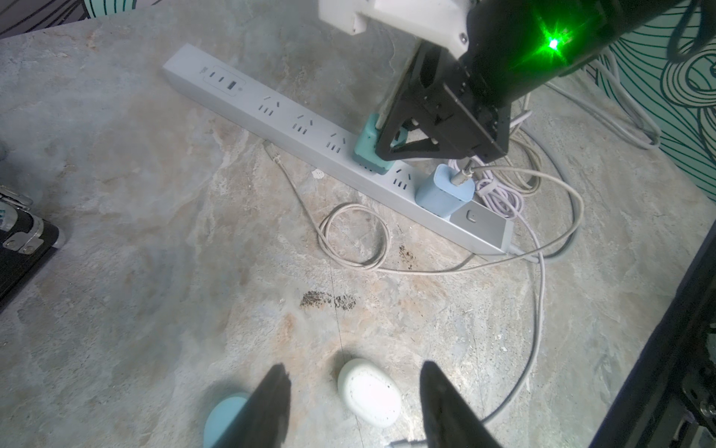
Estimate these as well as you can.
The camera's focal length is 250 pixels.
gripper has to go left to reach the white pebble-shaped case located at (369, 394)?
nope
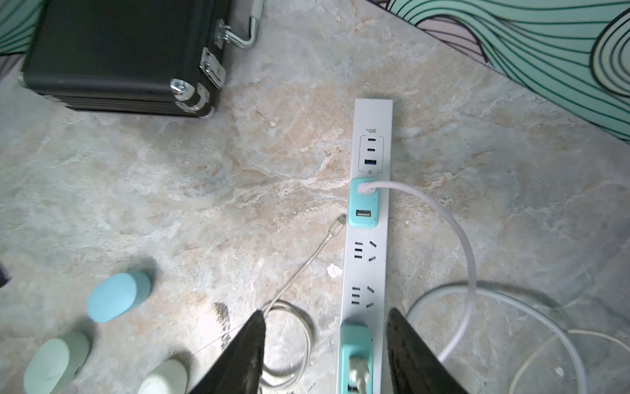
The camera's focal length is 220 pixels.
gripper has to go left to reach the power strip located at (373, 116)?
nope
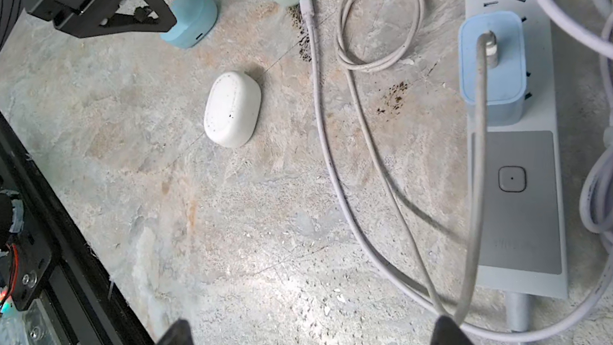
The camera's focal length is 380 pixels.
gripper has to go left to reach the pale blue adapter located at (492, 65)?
nope
